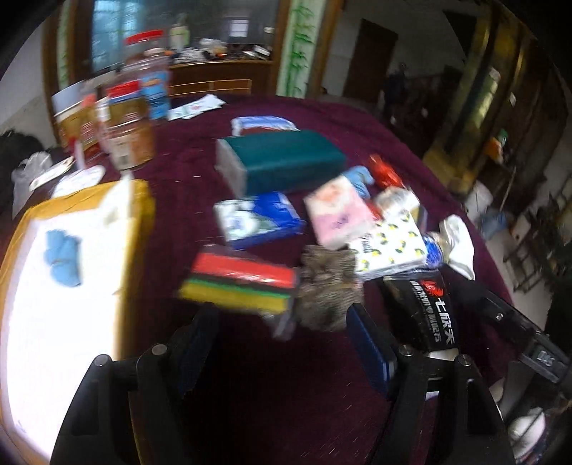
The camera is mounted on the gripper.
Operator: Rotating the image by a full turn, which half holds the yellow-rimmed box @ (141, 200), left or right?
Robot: left
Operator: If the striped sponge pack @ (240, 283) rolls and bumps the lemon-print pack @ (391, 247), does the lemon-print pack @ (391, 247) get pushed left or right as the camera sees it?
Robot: right
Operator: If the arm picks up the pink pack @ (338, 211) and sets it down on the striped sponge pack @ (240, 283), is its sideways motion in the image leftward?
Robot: yes
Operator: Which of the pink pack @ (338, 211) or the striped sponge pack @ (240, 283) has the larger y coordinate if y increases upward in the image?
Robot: the pink pack
